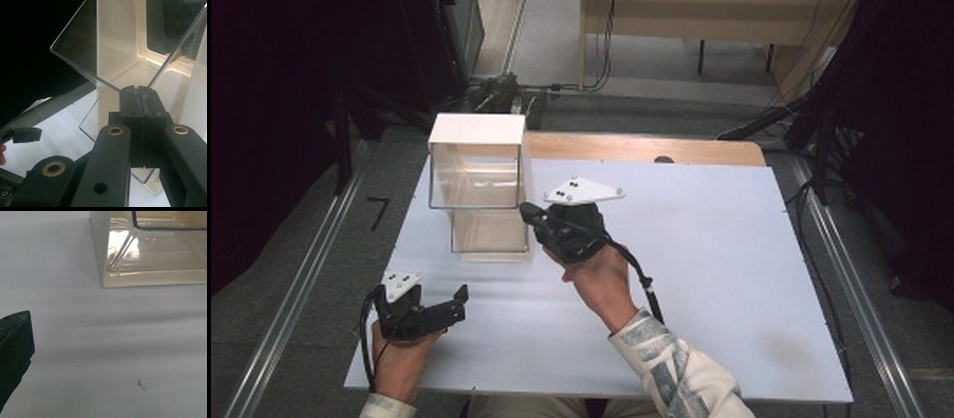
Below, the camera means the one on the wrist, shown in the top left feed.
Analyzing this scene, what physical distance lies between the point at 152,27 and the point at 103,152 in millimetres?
255

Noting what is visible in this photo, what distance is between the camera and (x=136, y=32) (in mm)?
279

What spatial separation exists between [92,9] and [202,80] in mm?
144

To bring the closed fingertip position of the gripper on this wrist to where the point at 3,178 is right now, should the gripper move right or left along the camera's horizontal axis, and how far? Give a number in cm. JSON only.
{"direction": "left", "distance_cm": 12.9}

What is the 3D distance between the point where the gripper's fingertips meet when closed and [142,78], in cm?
17.0

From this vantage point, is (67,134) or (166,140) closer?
(166,140)

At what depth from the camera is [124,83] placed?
0.897 ft

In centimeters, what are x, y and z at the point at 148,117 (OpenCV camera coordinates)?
(2.0, 0.6, 8.1)

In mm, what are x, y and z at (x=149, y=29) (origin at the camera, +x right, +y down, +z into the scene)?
(69, -110, 274)

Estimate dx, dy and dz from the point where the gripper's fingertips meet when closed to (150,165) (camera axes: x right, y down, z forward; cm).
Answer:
(0.1, 2.3, -2.5)

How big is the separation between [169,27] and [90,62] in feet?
0.414

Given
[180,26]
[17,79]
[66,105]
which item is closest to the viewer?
[180,26]

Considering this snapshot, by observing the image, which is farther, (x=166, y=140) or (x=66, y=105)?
(x=66, y=105)

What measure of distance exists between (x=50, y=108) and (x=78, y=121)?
117.6cm

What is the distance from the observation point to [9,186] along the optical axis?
215mm

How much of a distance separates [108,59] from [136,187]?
0.195 metres

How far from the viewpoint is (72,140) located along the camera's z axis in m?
0.374

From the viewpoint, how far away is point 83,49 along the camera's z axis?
230 millimetres

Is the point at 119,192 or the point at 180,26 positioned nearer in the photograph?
the point at 119,192

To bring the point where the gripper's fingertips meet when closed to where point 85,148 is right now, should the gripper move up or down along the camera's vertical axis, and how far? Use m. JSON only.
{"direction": "down", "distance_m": 0.078}

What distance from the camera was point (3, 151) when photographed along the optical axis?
0.966 feet

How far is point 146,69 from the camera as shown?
11.12 inches

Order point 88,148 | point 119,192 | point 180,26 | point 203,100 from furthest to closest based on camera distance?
point 88,148 > point 180,26 > point 203,100 > point 119,192

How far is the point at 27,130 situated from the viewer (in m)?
0.312

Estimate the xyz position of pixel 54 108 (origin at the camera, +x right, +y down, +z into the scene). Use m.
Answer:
(-0.385, 0.037, 1.524)

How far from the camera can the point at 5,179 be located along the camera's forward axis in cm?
21.7

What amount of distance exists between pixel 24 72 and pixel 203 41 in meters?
1.131
